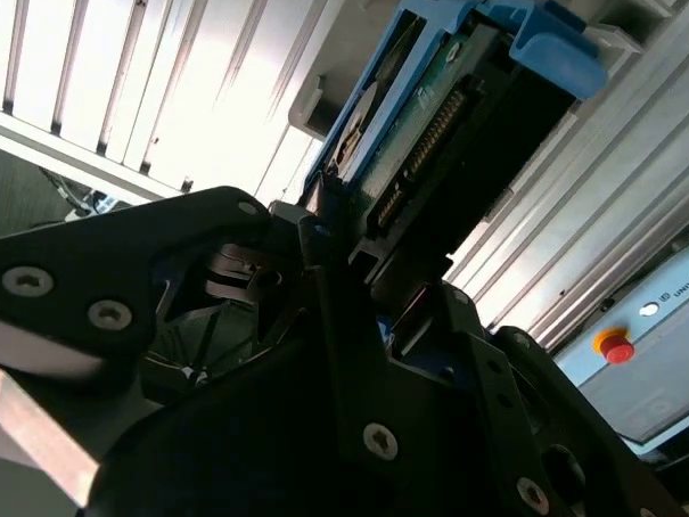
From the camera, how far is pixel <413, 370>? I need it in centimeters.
Close to 9.0 centimeters.

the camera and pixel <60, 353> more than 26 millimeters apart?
Yes.

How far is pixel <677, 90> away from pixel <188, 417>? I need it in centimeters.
About 46.4 centimeters.

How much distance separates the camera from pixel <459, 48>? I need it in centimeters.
Around 11.6 centimeters.

